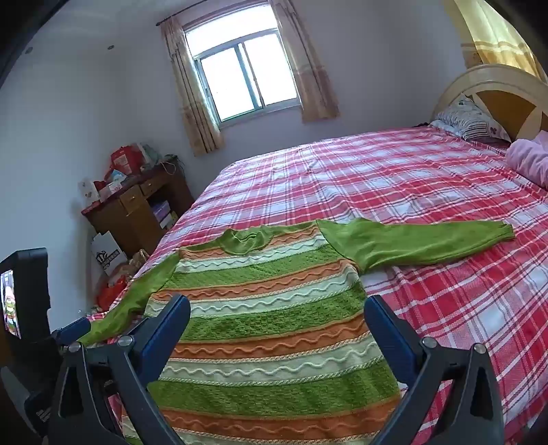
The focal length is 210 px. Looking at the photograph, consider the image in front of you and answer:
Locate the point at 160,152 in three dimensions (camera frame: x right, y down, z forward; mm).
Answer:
(-1423, -1025, 2164)

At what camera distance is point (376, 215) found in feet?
1.467

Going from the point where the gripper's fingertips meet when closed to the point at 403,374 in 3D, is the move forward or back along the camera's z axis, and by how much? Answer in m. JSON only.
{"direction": "back", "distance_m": 0.068}

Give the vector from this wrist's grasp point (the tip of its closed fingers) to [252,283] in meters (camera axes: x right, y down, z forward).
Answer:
(-0.043, 0.050, 0.245)

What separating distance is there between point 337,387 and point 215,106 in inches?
99.44

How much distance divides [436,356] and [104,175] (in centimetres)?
253.9

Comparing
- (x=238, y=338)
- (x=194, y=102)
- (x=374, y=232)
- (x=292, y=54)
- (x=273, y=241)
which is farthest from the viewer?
(x=194, y=102)

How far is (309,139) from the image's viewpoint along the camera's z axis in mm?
2093

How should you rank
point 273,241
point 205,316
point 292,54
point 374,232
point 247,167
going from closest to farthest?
point 205,316 → point 374,232 → point 273,241 → point 247,167 → point 292,54

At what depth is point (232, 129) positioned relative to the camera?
6.790 feet

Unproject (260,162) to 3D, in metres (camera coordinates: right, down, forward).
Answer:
(-0.094, -0.450, 1.244)

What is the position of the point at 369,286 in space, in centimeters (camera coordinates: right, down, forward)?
(14.4, 7.8, 29.5)

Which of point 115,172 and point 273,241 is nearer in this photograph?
point 273,241

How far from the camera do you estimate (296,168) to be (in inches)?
35.20

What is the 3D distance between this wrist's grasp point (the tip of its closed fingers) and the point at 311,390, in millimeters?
162

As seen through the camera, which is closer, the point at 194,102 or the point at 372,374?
the point at 372,374

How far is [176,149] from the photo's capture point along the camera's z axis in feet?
7.106

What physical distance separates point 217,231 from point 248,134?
187.3 centimetres

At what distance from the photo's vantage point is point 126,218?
139.1cm

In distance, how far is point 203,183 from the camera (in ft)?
7.890

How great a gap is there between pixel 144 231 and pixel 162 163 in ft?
2.704

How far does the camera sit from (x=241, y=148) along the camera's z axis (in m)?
2.185

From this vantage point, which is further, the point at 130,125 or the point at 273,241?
the point at 130,125

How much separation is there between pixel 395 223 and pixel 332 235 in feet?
0.486

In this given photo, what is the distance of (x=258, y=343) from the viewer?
26.4 centimetres

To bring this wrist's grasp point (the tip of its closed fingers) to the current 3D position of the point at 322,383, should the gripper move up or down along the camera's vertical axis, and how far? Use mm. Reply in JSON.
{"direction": "down", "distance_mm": 136}

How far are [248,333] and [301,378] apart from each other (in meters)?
0.104
